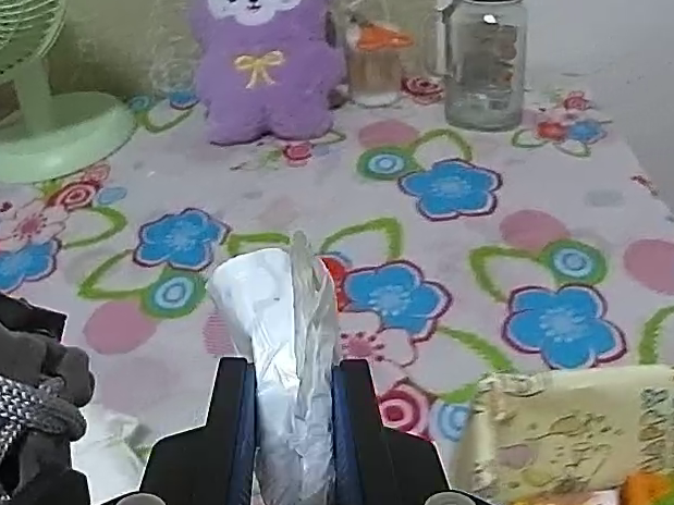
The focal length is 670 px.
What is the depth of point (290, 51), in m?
0.603
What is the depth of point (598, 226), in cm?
47.2
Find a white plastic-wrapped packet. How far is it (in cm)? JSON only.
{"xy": [273, 298], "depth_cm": 12.2}
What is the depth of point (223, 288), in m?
0.128
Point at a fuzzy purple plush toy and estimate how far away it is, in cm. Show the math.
Position in the image: (268, 62)
Edge pixels: (193, 34), (326, 25)
Span in pixels = sqrt((326 - 193)^2 + (34 - 25)^2) = 133 px
Actual span ≈ 12.7 cm
Distance from the camera = focal length * actual span / span in pixels = 670 * 12.7 / 133 = 64.0 cm
